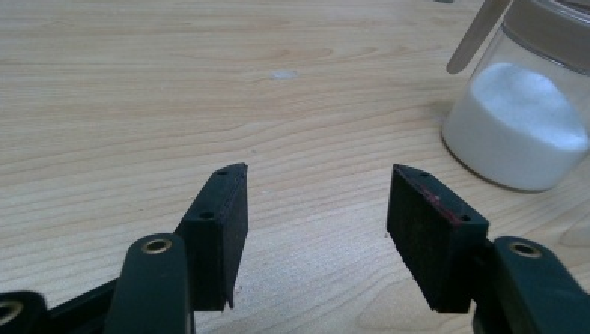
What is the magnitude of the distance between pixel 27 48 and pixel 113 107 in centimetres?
9.6

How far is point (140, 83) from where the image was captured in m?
0.218

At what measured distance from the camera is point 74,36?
0.247m

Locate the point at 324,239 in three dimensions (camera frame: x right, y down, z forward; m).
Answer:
(0.014, 0.034, 0.153)

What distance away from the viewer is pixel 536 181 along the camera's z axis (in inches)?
7.74

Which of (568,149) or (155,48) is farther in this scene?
(155,48)

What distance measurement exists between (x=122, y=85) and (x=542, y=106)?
250 millimetres

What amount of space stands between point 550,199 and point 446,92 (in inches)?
4.59

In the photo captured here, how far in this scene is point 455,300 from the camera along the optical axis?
0.243 ft

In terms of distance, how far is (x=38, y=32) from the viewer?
0.244m

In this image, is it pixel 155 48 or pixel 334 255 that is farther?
pixel 155 48

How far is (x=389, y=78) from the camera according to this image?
0.279m

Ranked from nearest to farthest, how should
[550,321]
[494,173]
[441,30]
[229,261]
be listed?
[550,321] → [229,261] → [494,173] → [441,30]

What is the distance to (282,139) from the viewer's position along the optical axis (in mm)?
201

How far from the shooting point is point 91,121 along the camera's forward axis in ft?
0.606

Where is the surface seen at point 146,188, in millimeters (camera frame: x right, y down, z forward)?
(-73, 11, 158)
